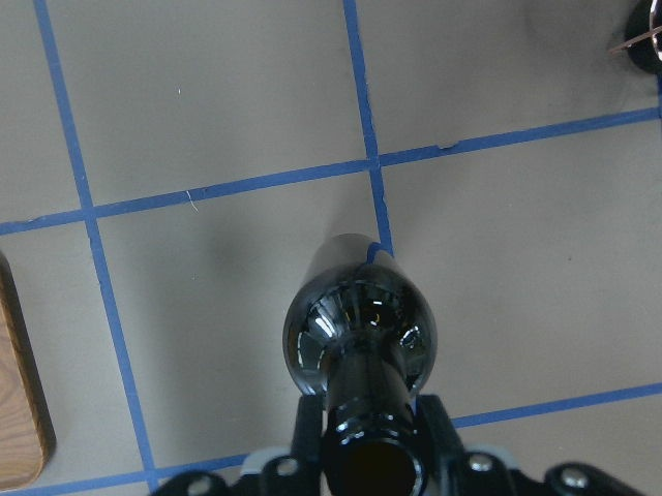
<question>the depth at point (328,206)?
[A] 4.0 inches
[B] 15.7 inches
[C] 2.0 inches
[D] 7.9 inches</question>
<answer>[B]</answer>
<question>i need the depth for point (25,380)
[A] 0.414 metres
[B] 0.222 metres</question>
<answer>[A]</answer>
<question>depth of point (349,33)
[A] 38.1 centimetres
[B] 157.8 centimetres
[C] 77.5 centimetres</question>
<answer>[A]</answer>
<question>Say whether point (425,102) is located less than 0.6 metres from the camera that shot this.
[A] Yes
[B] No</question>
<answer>[A]</answer>
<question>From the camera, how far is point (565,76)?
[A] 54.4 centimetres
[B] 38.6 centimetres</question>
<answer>[B]</answer>
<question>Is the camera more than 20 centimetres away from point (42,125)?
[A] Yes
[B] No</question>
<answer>[A]</answer>
